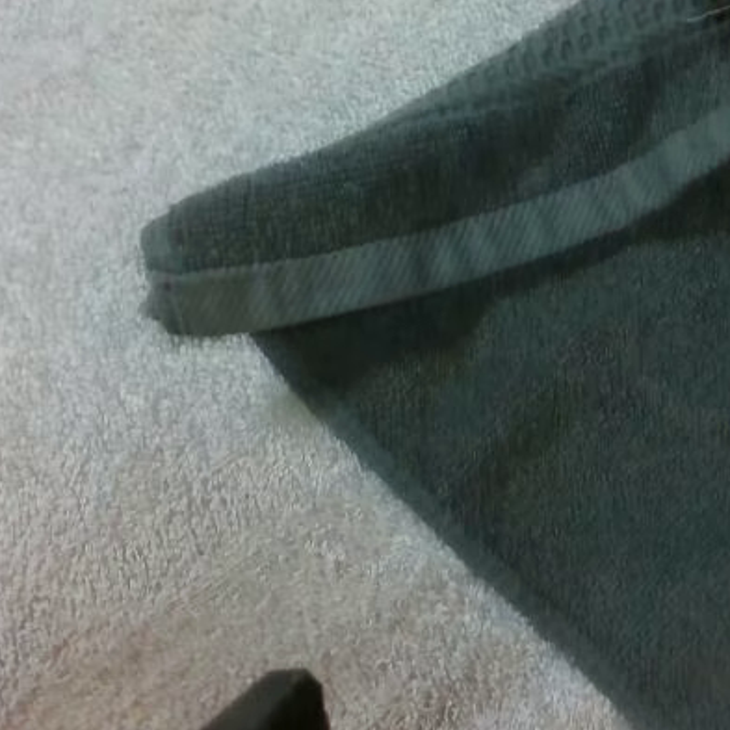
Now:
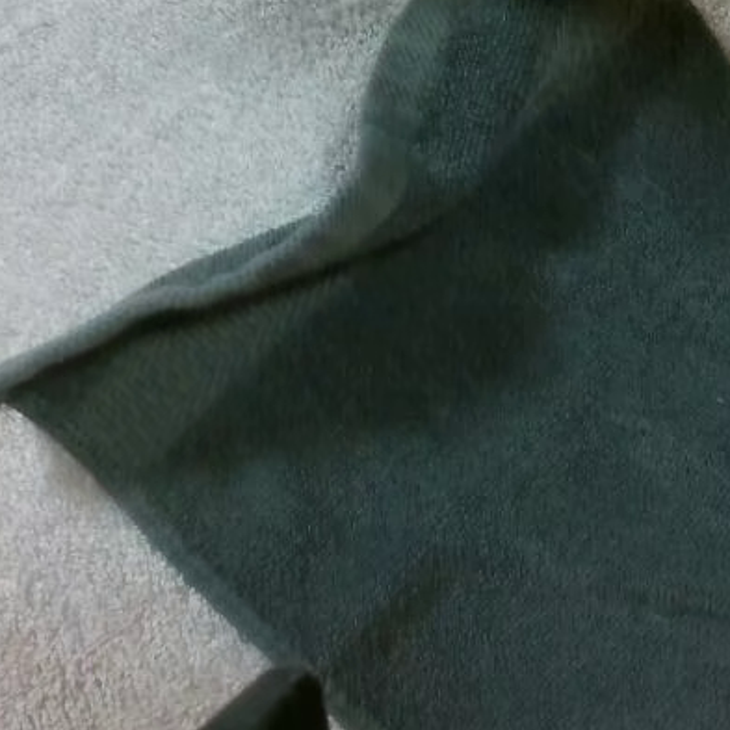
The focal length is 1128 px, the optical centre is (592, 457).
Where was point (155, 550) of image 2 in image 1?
[278, 374]
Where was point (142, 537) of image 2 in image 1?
[265, 360]
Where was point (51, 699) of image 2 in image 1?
[177, 514]
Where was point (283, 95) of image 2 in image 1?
out of view
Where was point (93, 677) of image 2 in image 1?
[219, 495]
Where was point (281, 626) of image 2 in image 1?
[401, 455]
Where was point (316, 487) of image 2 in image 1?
[437, 316]
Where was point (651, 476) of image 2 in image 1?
out of view
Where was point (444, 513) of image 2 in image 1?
[566, 348]
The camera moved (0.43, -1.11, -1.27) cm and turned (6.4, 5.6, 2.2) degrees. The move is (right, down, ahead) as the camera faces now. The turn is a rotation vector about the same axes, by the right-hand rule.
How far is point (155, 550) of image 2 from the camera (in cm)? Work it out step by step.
Match in image 1: (278, 374)
Lens distortion: small
Without the rotation = (278, 374) rotated by (-6.4, -5.6, -2.2) degrees = (155, 514)
Disparity in y = 514 − 550 = -36 px
Pixels from centre = 514 − 457 = 57 px
Depth = (focal length × move down − pixels from centre × move ahead) / disparity = (1128 × (-1.11) − 57 × (-1.27)) / (-36) = (-1252.08 − (-72.39)) / (-36) = -1179.69 / (-36) = 32.8 cm
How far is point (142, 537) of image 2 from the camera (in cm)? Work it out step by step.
Match in image 1: (265, 360)
Lens distortion: small
Without the rotation = (265, 360) rotated by (-6.4, -5.6, -2.2) degrees = (141, 500)
Disparity in y = 500 − 537 = -37 px
Pixels from centre = 500 − 457 = 43 px
Depth = (focal length × move down − pixels from centre × move ahead) / disparity = (1128 × (-1.11) − 43 × (-1.27)) / (-37) = (-1252.08 − (-54.61)) / (-37) = -1197.47 / (-37) = 32.4 cm
